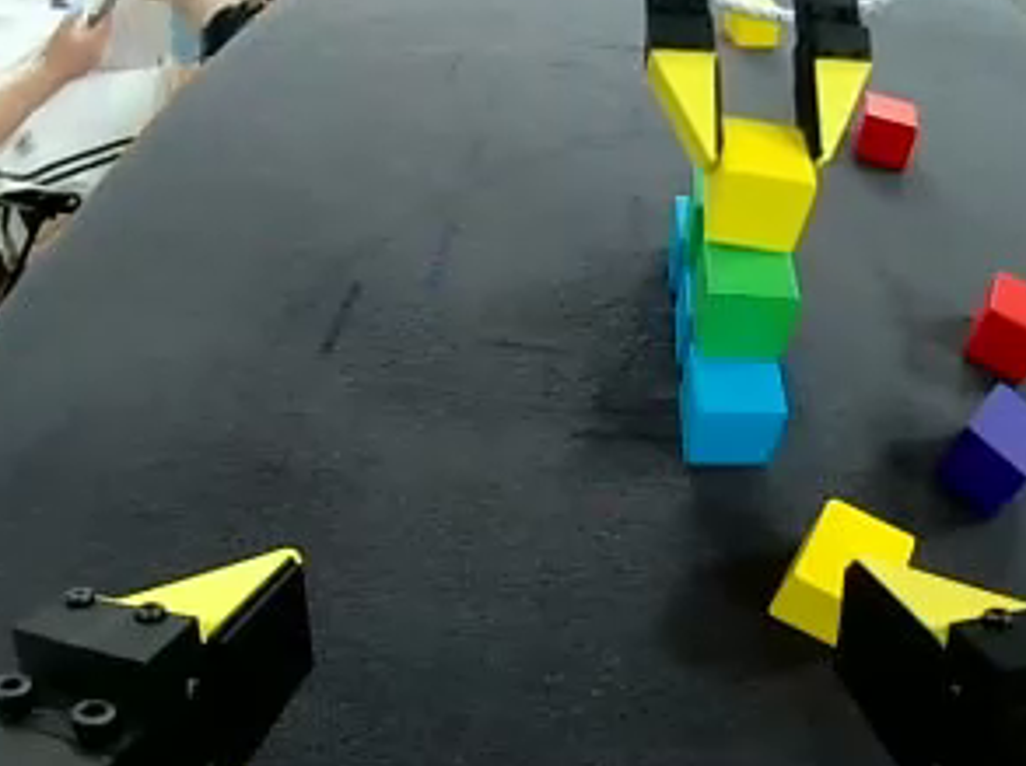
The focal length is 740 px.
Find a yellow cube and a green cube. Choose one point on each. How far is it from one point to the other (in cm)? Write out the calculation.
Yellow cube: at (765, 176), depth ~ 21.8 cm
Green cube: at (740, 288), depth ~ 22.4 cm
Difference in the image plane ~ 3.5 cm
Depth difference = 22.4 - 21.8 = 0.6 cm
Total distance = sqrt(difference in the image plane**2 + depth difference**2) = sqrt(3.5**2 + 0.6**2) = 3.6 cm
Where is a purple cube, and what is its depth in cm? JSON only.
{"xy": [992, 463], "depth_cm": 22.0}
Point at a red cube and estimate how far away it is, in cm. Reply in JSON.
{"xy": [1013, 330], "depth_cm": 26.4}
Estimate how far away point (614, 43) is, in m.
0.480
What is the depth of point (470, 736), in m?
0.180
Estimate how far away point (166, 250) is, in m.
0.319
